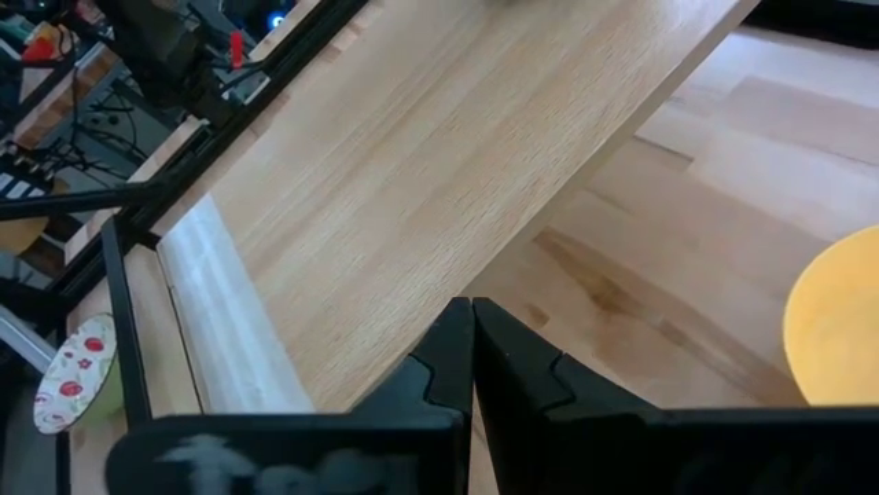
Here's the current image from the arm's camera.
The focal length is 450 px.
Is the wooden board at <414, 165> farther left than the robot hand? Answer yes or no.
yes
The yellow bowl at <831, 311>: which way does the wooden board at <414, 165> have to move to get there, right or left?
right
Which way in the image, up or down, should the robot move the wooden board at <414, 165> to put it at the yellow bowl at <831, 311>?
down
